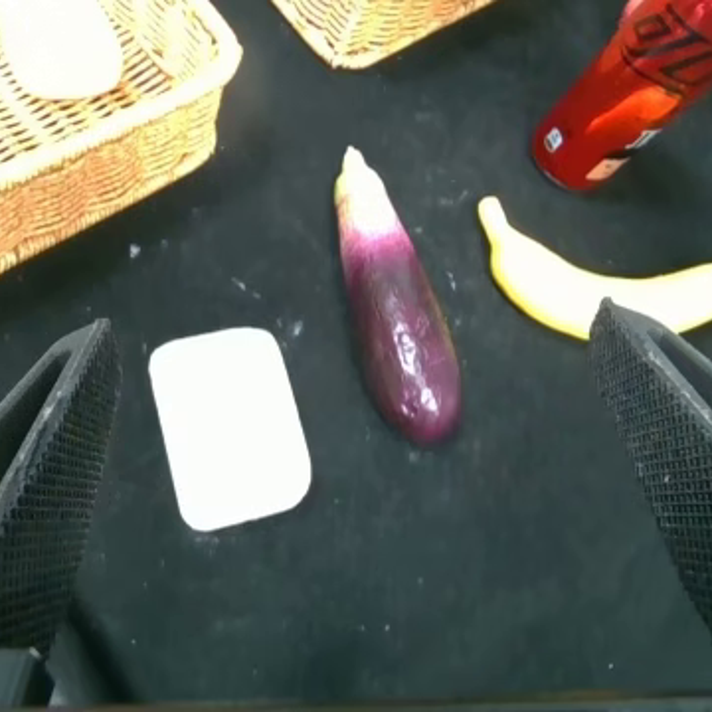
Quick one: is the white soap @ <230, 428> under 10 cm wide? yep
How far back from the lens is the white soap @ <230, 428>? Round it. about 28 cm
